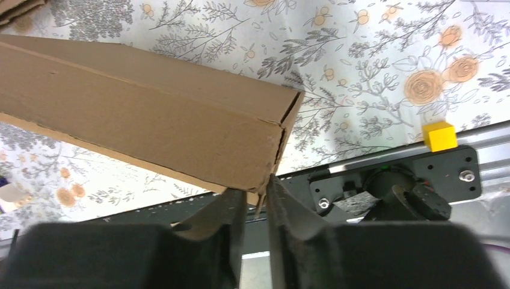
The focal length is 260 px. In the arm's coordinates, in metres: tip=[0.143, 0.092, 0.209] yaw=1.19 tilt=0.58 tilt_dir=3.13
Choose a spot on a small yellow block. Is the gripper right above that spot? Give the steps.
Small yellow block: pixel (439, 136)
Spot straight below the gripper: (294, 109)
Gap right in the picture: about 0.165 m
Gap up in the picture: about -0.020 m
Picture right, in the arm's axes = (cos(yaw), sin(yaw)) = (cos(1.19), sin(1.19)) = (0.372, 0.928)
Picture up, in the arm's axes = (-sin(yaw), cos(yaw)) = (-0.928, 0.372)
Move = gap right * picture right + gap up * picture up = 0.165 * (0.372, 0.928) + (-0.020) * (-0.928, 0.372) = (0.080, 0.146) m
New position = tip + move = (0.143, 0.092) + (0.080, 0.146) = (0.223, 0.238) m
Length of the move = sqrt(0.080^2 + 0.146^2) = 0.166 m
Lined up (within 0.02 m)? 0.166 >= 0.02, so no
